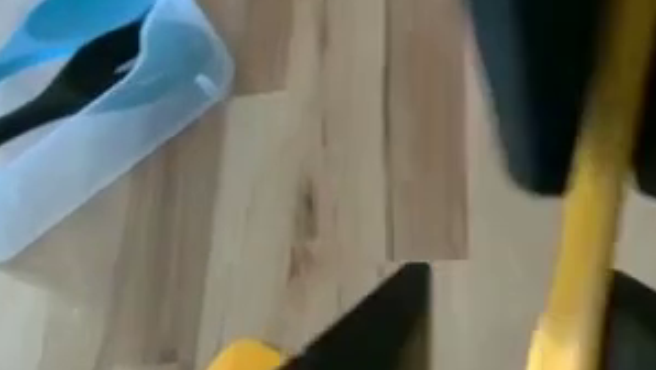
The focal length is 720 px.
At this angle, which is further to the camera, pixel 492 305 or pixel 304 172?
pixel 304 172

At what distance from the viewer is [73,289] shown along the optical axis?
39.8 centimetres

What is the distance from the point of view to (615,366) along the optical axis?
0.289 feet

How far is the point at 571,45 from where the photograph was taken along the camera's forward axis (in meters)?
0.069

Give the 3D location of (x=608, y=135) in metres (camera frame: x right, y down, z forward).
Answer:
(0.031, -0.005, 0.074)

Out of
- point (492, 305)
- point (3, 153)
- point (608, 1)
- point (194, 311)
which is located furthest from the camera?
point (3, 153)

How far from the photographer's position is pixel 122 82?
1.246 ft

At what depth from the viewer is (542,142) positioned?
7.6 centimetres

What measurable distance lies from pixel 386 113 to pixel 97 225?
16.8 cm

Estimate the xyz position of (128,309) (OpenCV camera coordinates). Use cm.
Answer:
(-9.9, 6.3, 38.1)

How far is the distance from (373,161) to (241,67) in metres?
0.107

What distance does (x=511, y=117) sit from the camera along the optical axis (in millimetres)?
76

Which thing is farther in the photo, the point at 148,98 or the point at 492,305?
the point at 148,98

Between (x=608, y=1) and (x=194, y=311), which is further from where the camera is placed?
(x=194, y=311)

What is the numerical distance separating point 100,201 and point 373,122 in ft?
0.519

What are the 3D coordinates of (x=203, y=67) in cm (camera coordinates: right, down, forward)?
(-6.5, -6.3, 39.9)

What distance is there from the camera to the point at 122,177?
418 millimetres

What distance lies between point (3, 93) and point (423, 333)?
403mm

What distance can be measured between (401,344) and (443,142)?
0.285m

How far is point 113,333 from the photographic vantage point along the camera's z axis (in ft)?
1.240

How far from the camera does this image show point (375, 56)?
0.393 m

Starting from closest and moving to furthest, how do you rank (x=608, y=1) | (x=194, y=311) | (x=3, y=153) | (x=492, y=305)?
1. (x=608, y=1)
2. (x=492, y=305)
3. (x=194, y=311)
4. (x=3, y=153)

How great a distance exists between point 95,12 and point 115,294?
0.160 meters
